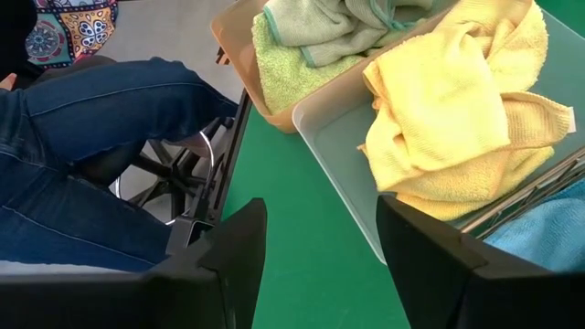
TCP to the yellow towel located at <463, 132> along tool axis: 0.125 metres
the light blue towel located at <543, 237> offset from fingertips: Right: 0.156 metres, down: 0.057 metres and forward: 0.069 metres
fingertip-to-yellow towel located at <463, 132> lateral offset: Right: 0.122 metres
